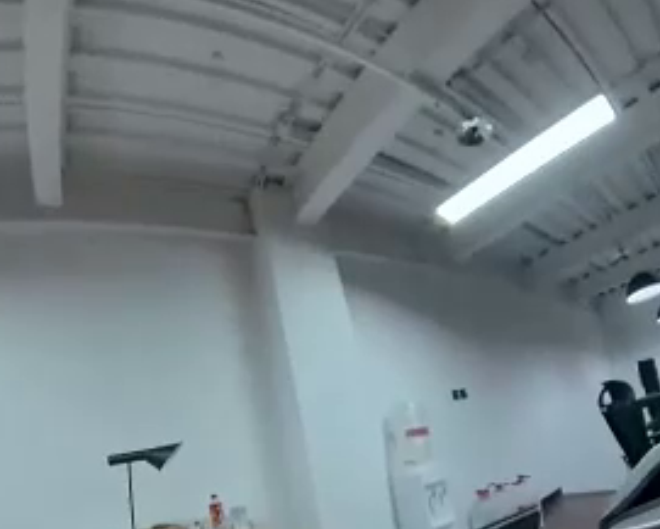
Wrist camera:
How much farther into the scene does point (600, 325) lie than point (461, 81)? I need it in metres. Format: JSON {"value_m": 4.00}
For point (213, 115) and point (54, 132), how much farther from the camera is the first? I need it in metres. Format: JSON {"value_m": 0.63}
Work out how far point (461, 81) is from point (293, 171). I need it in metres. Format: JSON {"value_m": 1.21}
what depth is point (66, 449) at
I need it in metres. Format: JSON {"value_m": 1.36}
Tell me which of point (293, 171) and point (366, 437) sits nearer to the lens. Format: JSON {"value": "point (366, 437)"}
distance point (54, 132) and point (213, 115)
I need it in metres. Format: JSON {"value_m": 0.89}
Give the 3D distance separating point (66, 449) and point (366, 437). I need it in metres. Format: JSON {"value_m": 1.73}
